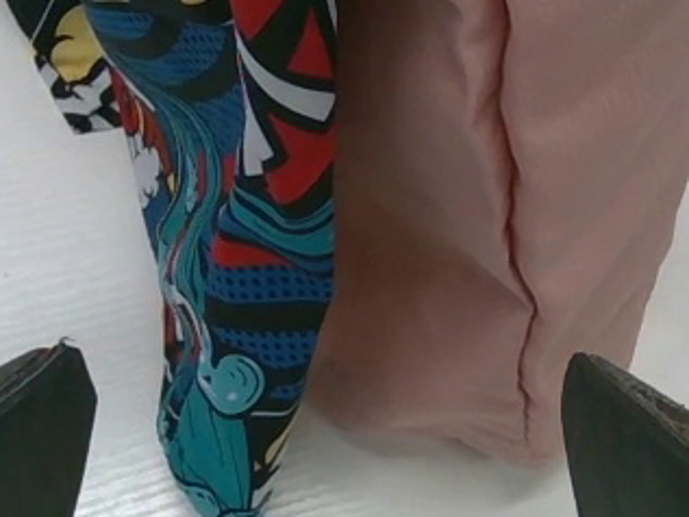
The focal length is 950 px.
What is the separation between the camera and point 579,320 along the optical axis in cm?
23.8

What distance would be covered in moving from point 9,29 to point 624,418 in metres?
0.354

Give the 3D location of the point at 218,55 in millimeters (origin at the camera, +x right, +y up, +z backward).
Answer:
(-25, 41, -189)

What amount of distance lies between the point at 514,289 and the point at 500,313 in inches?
0.48

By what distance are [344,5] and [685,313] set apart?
0.847 feet

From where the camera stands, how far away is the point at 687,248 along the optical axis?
399 millimetres

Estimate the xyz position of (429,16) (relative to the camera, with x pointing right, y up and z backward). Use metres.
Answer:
(0.014, 0.042, -0.162)

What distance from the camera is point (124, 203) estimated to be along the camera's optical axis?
1.224 feet

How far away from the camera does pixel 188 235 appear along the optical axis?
0.255 m

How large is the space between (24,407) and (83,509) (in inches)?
8.68

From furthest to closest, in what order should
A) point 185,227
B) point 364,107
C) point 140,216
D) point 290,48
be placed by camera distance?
1. point 140,216
2. point 185,227
3. point 364,107
4. point 290,48

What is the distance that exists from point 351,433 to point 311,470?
20mm

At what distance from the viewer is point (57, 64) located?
0.382m

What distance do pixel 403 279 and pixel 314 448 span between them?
0.125m

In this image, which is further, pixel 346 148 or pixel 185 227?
pixel 185 227

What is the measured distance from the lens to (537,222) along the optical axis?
19.4 centimetres

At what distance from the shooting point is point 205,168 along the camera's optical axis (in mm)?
230

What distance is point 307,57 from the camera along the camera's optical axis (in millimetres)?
169

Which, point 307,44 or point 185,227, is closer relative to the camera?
point 307,44

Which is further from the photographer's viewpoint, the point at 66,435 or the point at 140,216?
the point at 140,216

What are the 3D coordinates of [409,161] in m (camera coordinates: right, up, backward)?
(0.014, 0.020, -0.199)

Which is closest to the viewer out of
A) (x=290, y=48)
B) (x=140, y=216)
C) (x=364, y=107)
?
(x=290, y=48)

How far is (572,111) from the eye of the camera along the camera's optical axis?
17.0 cm
